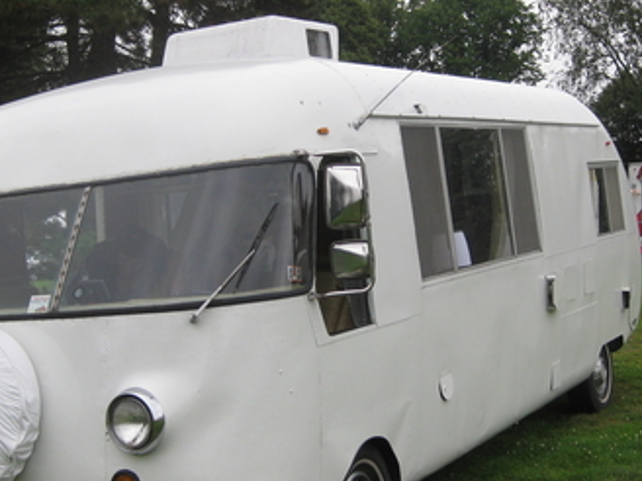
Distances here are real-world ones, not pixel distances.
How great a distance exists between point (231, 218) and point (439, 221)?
1.82 meters

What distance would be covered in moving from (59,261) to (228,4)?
15.6 m

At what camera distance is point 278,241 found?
16.8ft

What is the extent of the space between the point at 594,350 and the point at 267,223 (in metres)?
4.95

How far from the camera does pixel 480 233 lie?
717cm

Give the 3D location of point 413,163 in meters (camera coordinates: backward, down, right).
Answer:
(-6.43, -0.44, 0.54)

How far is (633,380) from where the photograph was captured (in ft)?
36.8

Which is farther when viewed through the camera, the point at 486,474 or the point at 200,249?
the point at 486,474

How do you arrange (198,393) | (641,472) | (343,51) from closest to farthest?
(198,393) → (641,472) → (343,51)

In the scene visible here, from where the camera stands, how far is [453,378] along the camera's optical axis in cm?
650

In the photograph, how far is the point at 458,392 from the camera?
6.59 metres

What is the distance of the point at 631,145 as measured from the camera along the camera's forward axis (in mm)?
72176

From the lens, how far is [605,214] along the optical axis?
9.96 meters

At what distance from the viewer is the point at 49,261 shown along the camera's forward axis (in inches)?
211

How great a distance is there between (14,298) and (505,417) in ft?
11.3

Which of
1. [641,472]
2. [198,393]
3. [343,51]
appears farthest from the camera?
[343,51]

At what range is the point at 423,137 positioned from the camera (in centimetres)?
661

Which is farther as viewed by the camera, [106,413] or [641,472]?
[641,472]

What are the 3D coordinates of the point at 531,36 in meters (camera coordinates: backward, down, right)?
(-63.51, -11.60, 11.94)

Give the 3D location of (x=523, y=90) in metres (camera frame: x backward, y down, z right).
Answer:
(-8.61, -1.15, 1.56)

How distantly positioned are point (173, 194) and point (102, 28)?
13.5m

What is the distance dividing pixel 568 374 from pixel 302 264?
4096mm

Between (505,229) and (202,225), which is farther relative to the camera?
(505,229)
